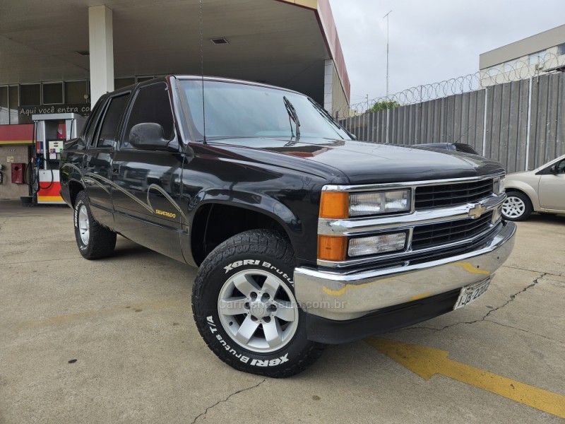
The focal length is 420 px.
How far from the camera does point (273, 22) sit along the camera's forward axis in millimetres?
10422

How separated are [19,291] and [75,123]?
7.75 m

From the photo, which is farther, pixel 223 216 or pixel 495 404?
pixel 223 216

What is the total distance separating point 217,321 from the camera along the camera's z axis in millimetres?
2426

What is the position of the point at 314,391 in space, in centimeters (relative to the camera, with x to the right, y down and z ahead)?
(17, 97, 227)

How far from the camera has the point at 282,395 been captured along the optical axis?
2.23 metres

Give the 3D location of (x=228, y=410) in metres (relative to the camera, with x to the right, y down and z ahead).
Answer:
(-0.27, 0.99, 2.10)

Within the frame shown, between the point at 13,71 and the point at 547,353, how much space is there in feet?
62.2

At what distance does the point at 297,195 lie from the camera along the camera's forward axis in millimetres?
2064

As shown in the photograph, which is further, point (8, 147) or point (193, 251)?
point (8, 147)

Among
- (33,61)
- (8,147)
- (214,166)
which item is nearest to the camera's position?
(214,166)

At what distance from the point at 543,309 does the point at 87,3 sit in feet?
33.7

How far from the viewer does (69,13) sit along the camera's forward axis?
998cm

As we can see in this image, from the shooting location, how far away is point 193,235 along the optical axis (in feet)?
9.18

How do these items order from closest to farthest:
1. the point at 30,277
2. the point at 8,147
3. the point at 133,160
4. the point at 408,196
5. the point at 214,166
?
the point at 408,196
the point at 214,166
the point at 133,160
the point at 30,277
the point at 8,147

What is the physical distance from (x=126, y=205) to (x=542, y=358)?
3306 millimetres

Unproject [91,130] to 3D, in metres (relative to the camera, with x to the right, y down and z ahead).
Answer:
(-2.13, -0.91, 4.66)

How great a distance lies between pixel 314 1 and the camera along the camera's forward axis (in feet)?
31.1

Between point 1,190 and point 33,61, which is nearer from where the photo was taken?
point 1,190

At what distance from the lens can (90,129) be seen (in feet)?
15.4

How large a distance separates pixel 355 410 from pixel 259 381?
1.82 feet

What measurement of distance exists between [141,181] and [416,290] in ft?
7.35

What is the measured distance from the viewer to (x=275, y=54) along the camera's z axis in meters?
13.4
